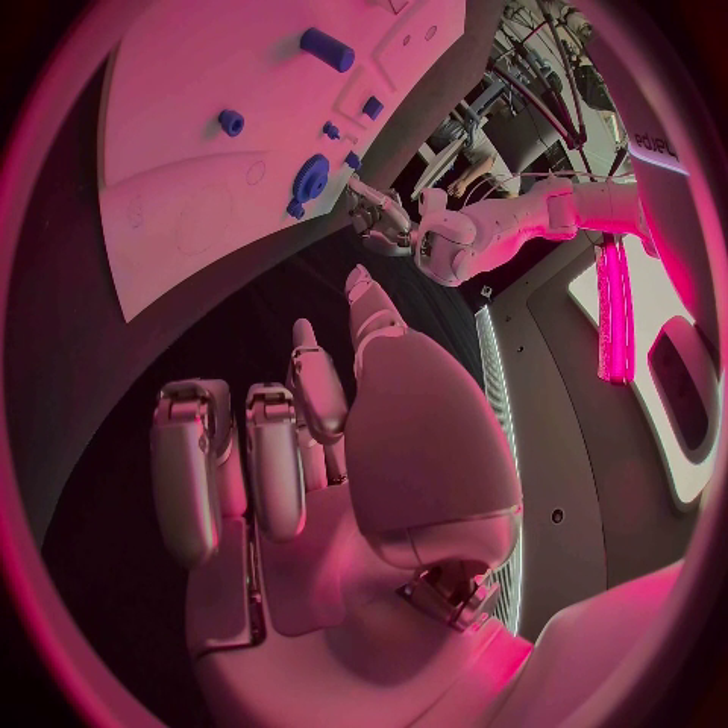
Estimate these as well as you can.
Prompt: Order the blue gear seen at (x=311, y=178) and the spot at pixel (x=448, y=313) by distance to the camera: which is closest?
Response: Pretty sure it's the blue gear seen at (x=311, y=178).

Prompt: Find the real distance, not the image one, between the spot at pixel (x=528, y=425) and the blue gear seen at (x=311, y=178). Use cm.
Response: Looks like 180.8 cm.

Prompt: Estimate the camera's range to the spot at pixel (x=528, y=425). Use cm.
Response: 123.5 cm from the camera.

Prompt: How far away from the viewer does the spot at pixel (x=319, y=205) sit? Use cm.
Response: It's roughly 32.9 cm from the lens.

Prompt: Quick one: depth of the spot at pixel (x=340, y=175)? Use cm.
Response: I'd estimate 30.2 cm.

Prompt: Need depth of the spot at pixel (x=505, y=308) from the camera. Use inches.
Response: I'd estimate 83.6 in.

